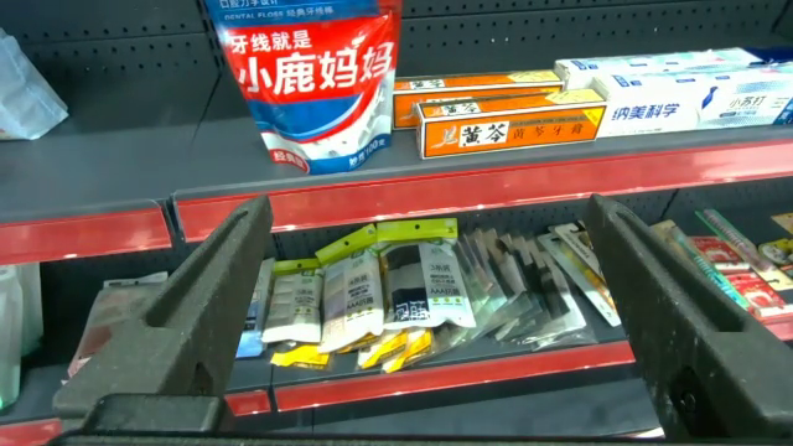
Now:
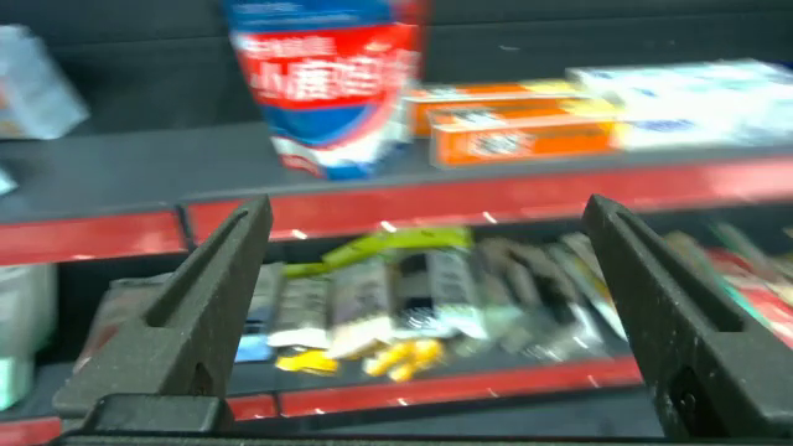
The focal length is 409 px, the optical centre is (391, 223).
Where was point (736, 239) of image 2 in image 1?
[722, 225]
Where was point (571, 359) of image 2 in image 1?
[562, 346]
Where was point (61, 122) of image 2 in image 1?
[41, 121]
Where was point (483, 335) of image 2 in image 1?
[475, 324]
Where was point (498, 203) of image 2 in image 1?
[486, 193]
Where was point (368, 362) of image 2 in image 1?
[361, 355]
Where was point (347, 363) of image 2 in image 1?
[339, 356]
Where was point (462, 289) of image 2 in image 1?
[453, 280]
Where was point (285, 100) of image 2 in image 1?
[271, 95]
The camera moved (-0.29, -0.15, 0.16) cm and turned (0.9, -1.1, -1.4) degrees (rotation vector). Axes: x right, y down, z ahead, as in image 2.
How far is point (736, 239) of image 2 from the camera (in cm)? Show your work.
Match in image 1: (722, 225)
Lens distortion: small
With the camera's turn undone = (722, 225) rotated by (-0.9, 1.1, 1.4) degrees = (735, 240)
Parallax in x = 735 - 736 = -1 px, too small to triangulate
Estimated depth ~ 87.7 cm
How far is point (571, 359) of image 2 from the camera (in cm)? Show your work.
Match in image 1: (562, 346)
Lens distortion: small
With the camera's turn undone = (562, 346) rotated by (-0.9, 1.1, 1.4) degrees = (569, 358)
Parallax in x = 569 - 571 = -2 px, too small to triangulate
Estimated depth ~ 65.7 cm
